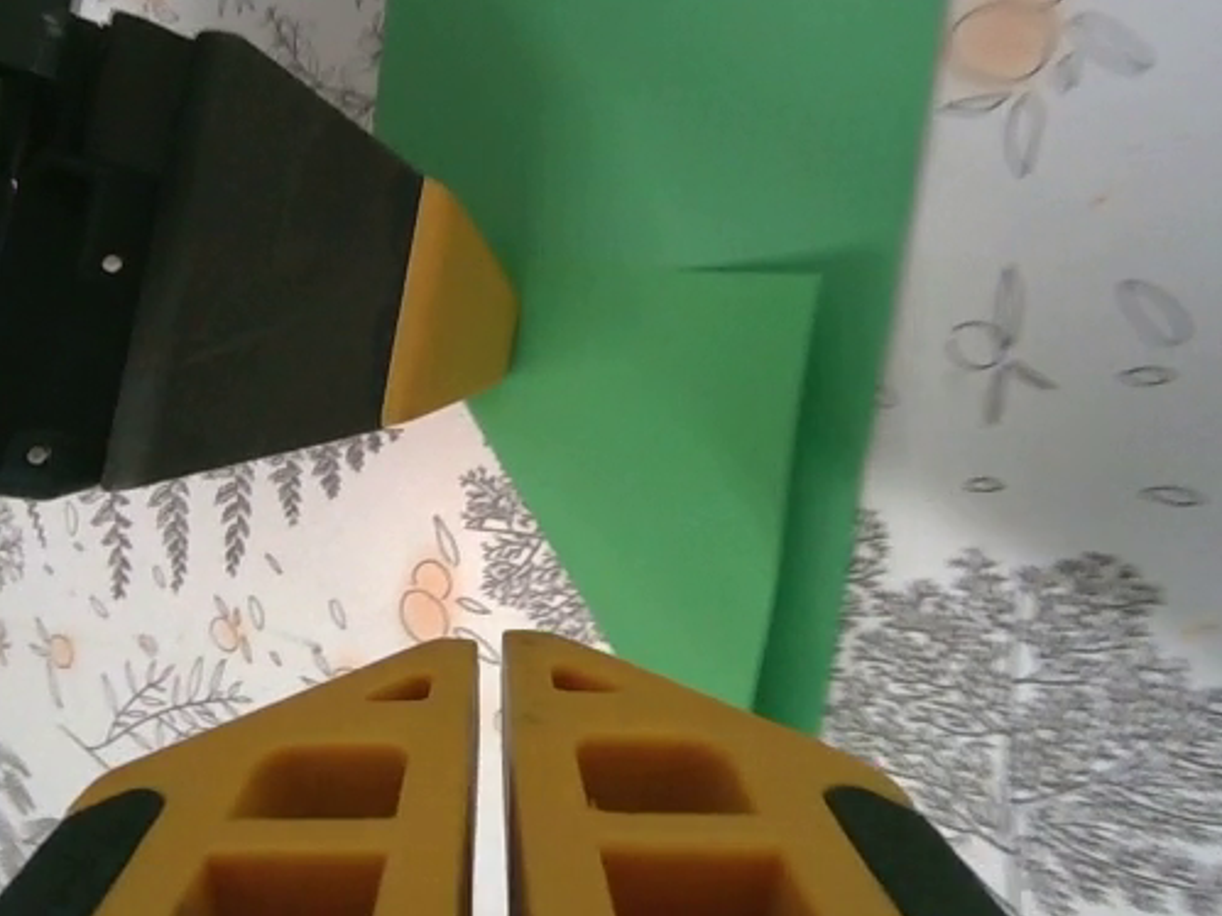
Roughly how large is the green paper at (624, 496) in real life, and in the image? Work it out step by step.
Real size ≈ 6.1 cm
Edge pixels: (605, 631), (656, 270)
Size in the image = sqrt((656 - 605)^2 + (631 - 270)^2) = 365 px
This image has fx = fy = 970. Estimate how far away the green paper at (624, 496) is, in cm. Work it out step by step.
Depth = focal length * real size / size in the image = 970 * 6.1 / 365 = 16.2 cm
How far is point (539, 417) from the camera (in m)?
0.167
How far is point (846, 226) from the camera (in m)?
0.142
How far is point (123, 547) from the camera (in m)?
0.222
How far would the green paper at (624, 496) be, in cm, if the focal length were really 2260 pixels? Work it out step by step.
Depth = focal length * real size / size in the image = 2260 * 6.1 / 365 = 37.8 cm
